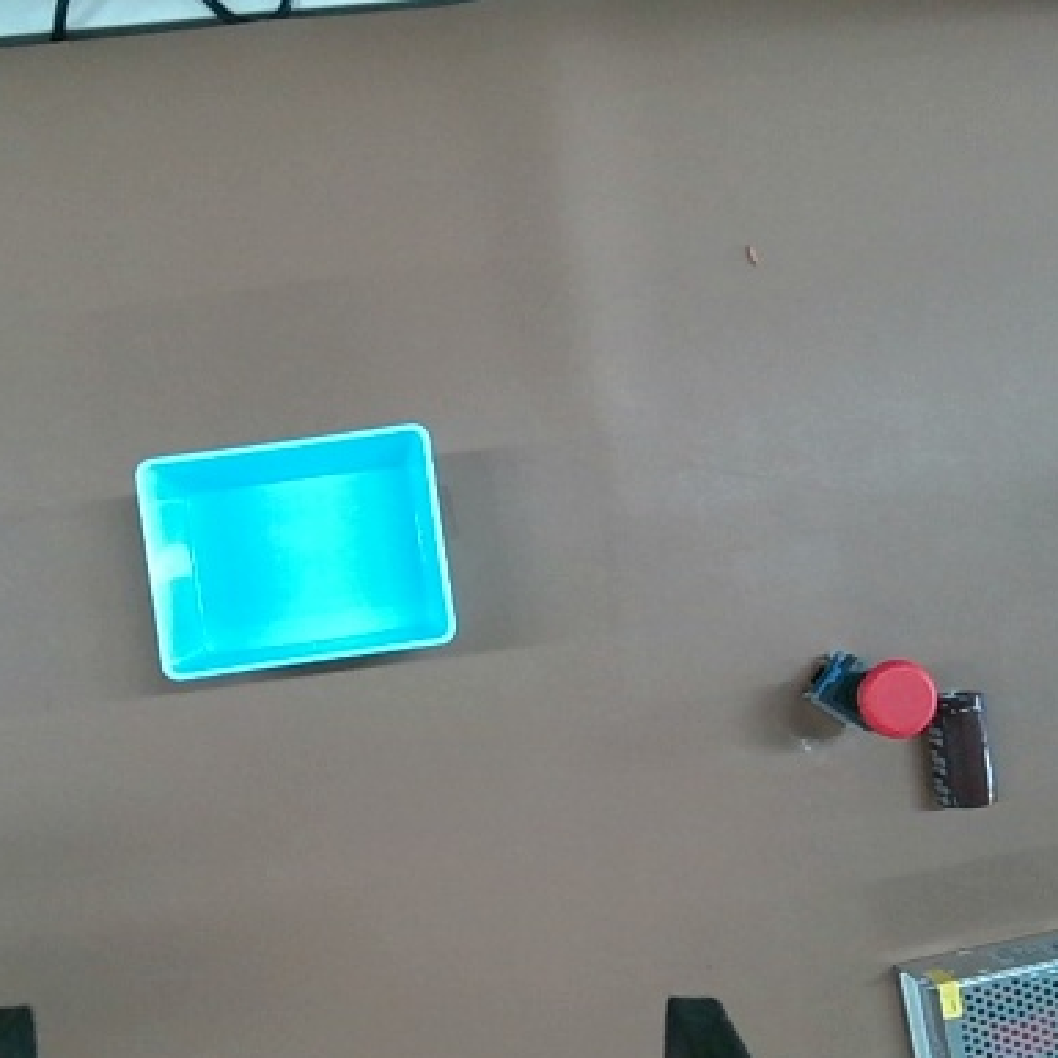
Would the red button at pixel 894,696 make it through a 0.064 meters-wide passage?
=> Yes
What's the camera's distance to the red button at pixel 894,696? Tell me briefly.
=> Close to 0.517 meters.
